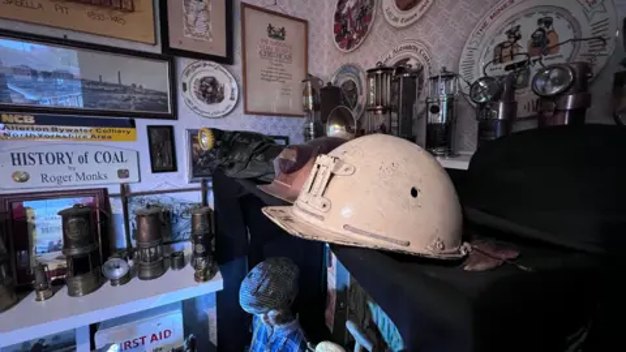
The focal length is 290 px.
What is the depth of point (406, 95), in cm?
80.0
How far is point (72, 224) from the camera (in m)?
0.809
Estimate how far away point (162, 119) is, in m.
1.028
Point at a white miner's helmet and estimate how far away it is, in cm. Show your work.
Pixel: (378, 200)
Edge pixels: (264, 207), (459, 207)
Span in pixels = 459 - 264 = 195 px
Real span: about 31.7 cm
Depth = focal length * real span / span in pixels = 290 * 31.7 / 195 = 47.1 cm
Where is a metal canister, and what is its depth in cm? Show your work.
Pixel: (80, 250)
Edge pixels: (74, 205), (84, 295)
Span in pixels = sqrt((84 - 74)^2 + (295 - 205)^2) = 91 px
Real span: about 25.8 cm
Depth = focal length * real span / span in pixels = 290 * 25.8 / 91 = 82.2 cm
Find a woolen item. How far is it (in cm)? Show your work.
Pixel: (269, 286)
Edge pixels: (241, 307), (296, 266)
Span in pixels = sqrt((296 - 241)^2 + (307 - 266)^2) = 69 px
Real span: about 18.4 cm
Depth = focal length * real span / span in pixels = 290 * 18.4 / 69 = 77.3 cm
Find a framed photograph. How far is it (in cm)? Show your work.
Pixel: (198, 158)
Edge pixels: (192, 129), (204, 177)
Span in pixels = sqrt((204 - 192)^2 + (177 - 129)^2) = 49 px
Real span: about 18.9 cm
Depth = focal length * real span / span in pixels = 290 * 18.9 / 49 = 111.9 cm
